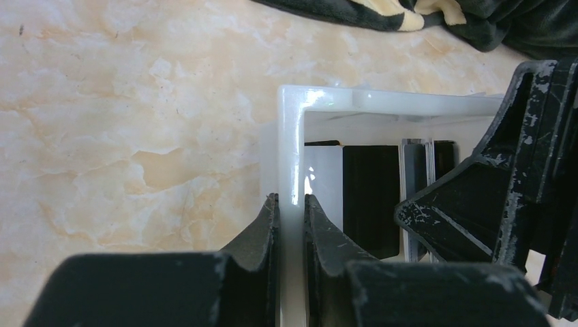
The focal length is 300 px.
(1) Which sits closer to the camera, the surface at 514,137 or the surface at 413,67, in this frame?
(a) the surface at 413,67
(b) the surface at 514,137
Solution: (b)
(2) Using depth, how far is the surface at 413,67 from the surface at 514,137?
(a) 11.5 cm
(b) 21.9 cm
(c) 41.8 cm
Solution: (b)
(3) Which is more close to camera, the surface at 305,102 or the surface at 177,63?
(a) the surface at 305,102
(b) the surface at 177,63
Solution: (a)
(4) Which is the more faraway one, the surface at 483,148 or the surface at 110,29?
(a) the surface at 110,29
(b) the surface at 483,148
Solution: (a)
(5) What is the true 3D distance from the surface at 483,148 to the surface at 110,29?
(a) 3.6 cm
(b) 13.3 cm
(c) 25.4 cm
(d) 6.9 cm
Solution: (c)
